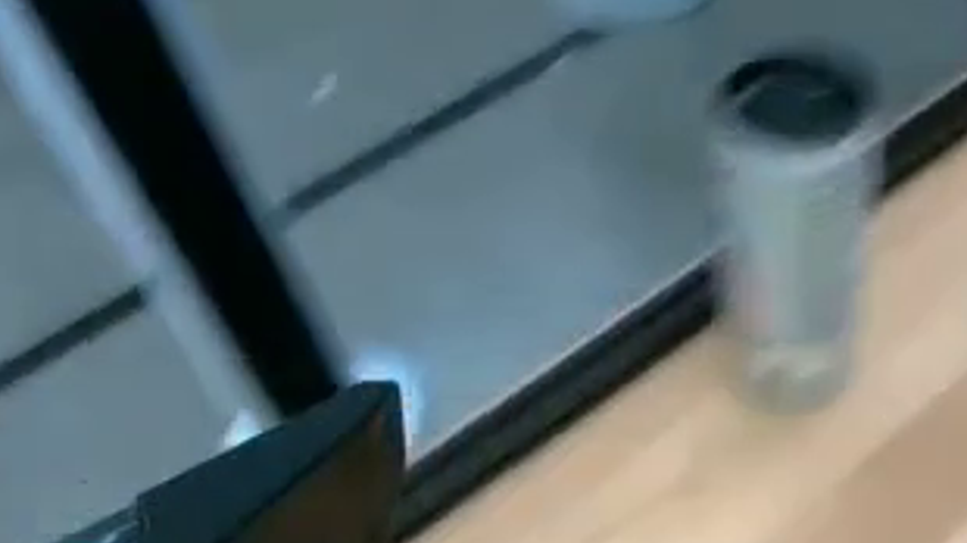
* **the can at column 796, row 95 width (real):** 5.3 cm
